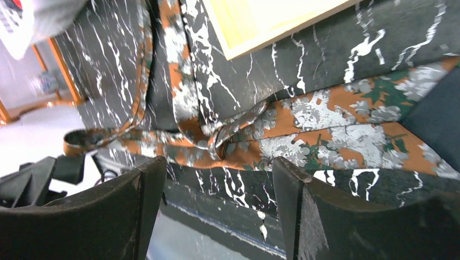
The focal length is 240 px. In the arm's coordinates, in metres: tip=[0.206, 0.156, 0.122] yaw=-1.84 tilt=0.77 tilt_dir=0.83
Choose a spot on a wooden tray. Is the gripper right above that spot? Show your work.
Wooden tray: at (253, 23)
Spot straight below the gripper: (294, 106)
Error right in the image ~ -0.048 m
Error up in the image ~ 0.068 m
Image right, in the arm's axes = (cos(yaw), sin(yaw)) = (cos(-1.84), sin(-1.84)) = (-0.266, -0.964)
Image up, in the arm's axes = (-sin(yaw), cos(yaw)) = (0.964, -0.266)
Move = error right * image right + error up * image up = -0.048 * (-0.266, -0.964) + 0.068 * (0.964, -0.266) = (0.078, 0.028) m
Goal = tip + move = (0.206, 0.156) + (0.078, 0.028) = (0.284, 0.184) m
Distance to move = sqrt(0.078**2 + 0.028**2) = 0.083 m
Lined up (within 0.02 m)? 0.083 >= 0.02, so no
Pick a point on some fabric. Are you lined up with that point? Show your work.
Fabric: at (331, 128)
Spot straight below the gripper: (294, 106)
Error right in the image ~ 0.036 m
Error up in the image ~ -0.011 m
Image right, in the arm's axes = (cos(yaw), sin(yaw)) = (cos(-1.84), sin(-1.84)) = (-0.266, -0.964)
Image up, in the arm's axes = (-sin(yaw), cos(yaw)) = (0.964, -0.266)
Move = error right * image right + error up * image up = 0.036 * (-0.266, -0.964) + (-0.011) * (0.964, -0.266) = (-0.020, -0.032) m
Goal = tip + move = (0.206, 0.156) + (-0.020, -0.032) = (0.186, 0.124) m
Distance to move = sqrt((-0.020)**2 + (-0.032)**2) = 0.038 m
Lined up (within 0.02 m)? 0.038 >= 0.02, so no
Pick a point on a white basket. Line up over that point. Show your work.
White basket: at (45, 18)
Spot straight below the gripper: (294, 106)
Error right in the image ~ -0.353 m
Error up in the image ~ 0.057 m
Image right, in the arm's axes = (cos(yaw), sin(yaw)) = (cos(-1.84), sin(-1.84)) = (-0.266, -0.964)
Image up, in the arm's axes = (-sin(yaw), cos(yaw)) = (0.964, -0.266)
Move = error right * image right + error up * image up = -0.353 * (-0.266, -0.964) + 0.057 * (0.964, -0.266) = (0.149, 0.325) m
Goal = tip + move = (0.206, 0.156) + (0.149, 0.325) = (0.355, 0.481) m
Distance to move = sqrt(0.149**2 + 0.325**2) = 0.358 m
Lined up before moving (within 0.02 m)? 0.358 >= 0.02, so no
